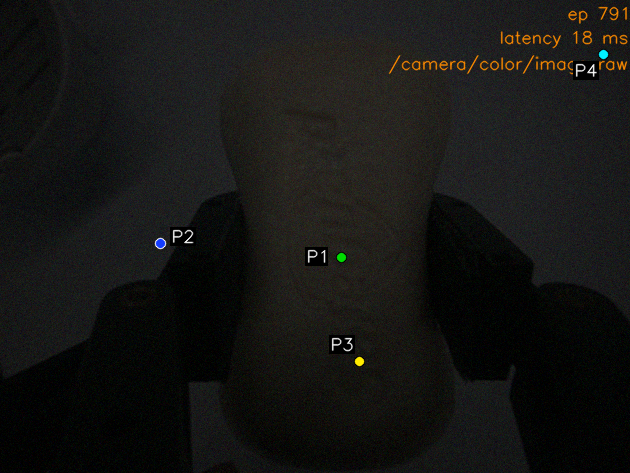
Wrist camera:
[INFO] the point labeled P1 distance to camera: 8.0 cm.
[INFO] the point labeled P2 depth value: 18.3 cm.
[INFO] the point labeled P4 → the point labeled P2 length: 21.2 cm.
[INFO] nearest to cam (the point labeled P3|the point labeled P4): The point labeled P3.
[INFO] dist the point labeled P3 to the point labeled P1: 2.0 cm.
